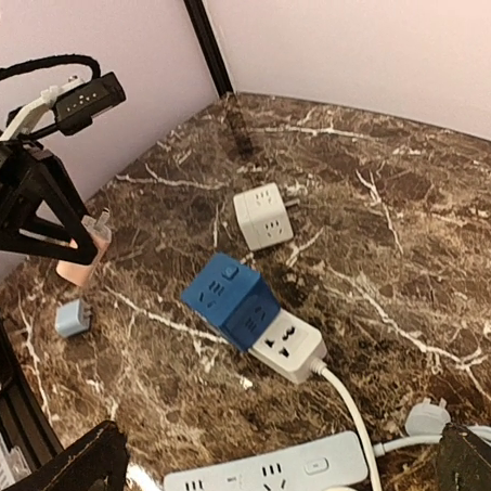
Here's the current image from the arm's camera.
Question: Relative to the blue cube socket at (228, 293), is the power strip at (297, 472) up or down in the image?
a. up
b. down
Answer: b

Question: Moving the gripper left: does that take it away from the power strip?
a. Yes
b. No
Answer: a

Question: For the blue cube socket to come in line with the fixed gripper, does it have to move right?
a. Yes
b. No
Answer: a

